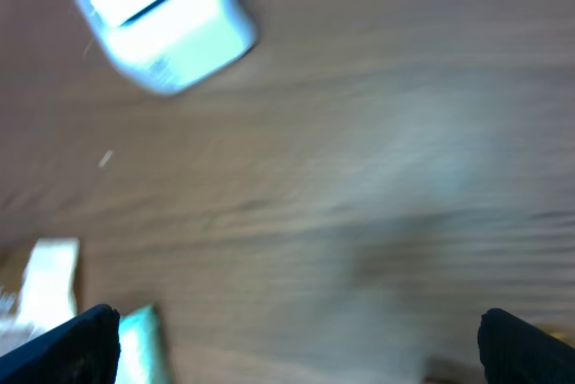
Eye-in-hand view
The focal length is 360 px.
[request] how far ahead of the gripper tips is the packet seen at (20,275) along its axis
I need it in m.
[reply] 0.181m more.
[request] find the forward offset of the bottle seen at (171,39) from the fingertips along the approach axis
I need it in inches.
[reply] About 7.5in along the axis.
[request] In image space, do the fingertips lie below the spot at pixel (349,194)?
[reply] Yes.
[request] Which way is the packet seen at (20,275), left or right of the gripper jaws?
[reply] My answer: left.
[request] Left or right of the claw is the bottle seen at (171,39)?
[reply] Going by the photo, left.
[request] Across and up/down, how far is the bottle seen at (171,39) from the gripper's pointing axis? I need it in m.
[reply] You'd move 0.096m to the left and 0.068m up.
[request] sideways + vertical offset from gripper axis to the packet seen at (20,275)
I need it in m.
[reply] It's 0.259m to the left and 0.124m down.
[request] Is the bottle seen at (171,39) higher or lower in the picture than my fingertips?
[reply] In the picture, the bottle seen at (171,39) appears higher than the fingertips.
